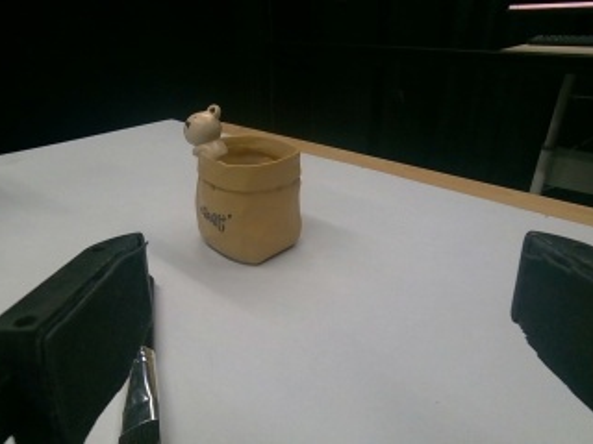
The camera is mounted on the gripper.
| closest between point x=582, y=169 and point x=317, y=394 | point x=317, y=394 |
| viewer distance to point x=454, y=341 (centimeters) | 23 |
| point x=210, y=243 distance from viewpoint (centimeters) | 31 |
| measured depth of point x=419, y=24 (centimeters) | 161 |
| distance point x=582, y=169 to point x=210, y=243 (centimeters) | 160 |
